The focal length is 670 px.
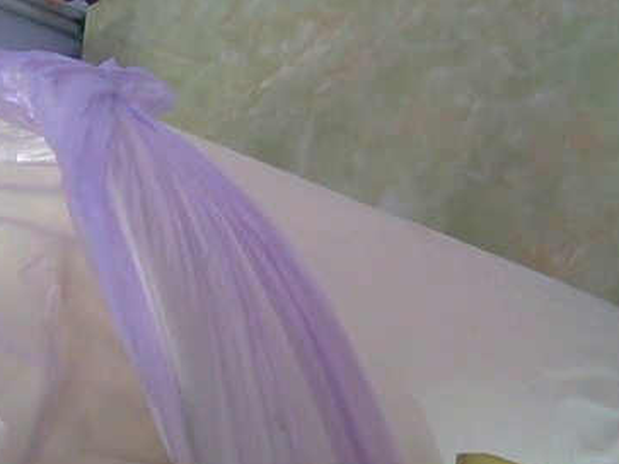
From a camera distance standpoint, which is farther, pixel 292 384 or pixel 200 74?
pixel 200 74

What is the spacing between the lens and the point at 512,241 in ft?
1.222

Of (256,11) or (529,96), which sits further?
(256,11)

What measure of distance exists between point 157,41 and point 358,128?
0.317m

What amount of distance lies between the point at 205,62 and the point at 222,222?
21.98 inches

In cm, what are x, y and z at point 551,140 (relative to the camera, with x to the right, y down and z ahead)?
(13.6, -5.1, 36.5)

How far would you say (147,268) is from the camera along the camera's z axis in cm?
9.1

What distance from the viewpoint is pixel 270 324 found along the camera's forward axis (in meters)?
0.088

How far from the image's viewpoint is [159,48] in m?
0.688

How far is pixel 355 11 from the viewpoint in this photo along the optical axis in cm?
49.2

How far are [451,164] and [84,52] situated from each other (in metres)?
0.568

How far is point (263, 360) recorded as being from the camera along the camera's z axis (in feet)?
0.283

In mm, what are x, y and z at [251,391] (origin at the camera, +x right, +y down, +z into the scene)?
(-7, 20, 84)

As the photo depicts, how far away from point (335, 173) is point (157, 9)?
0.342 m

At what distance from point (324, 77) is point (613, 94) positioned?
225mm

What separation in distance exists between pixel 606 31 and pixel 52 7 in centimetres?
71.5

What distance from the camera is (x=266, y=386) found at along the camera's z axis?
8.5 centimetres

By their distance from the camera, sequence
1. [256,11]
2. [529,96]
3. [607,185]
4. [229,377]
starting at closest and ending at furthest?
[229,377] < [607,185] < [529,96] < [256,11]

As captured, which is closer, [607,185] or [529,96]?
[607,185]

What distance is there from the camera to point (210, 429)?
0.082 meters

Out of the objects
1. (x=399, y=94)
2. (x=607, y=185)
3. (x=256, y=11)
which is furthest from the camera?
(x=256, y=11)

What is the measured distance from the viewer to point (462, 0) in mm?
423

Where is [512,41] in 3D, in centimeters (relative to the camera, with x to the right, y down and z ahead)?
(12.2, -11.4, 39.2)
